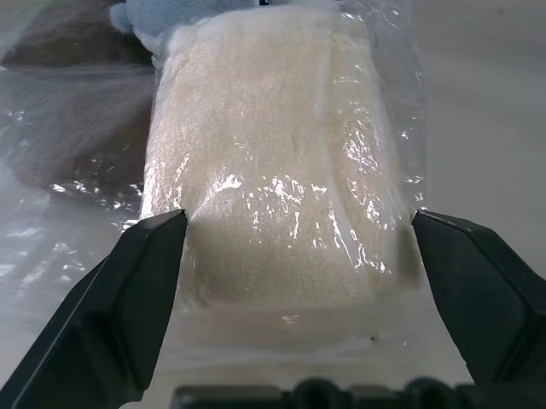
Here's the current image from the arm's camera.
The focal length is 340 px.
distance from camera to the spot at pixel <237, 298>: 94 millimeters
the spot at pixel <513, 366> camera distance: 64 millimeters
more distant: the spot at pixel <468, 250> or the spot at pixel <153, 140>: the spot at pixel <153, 140>
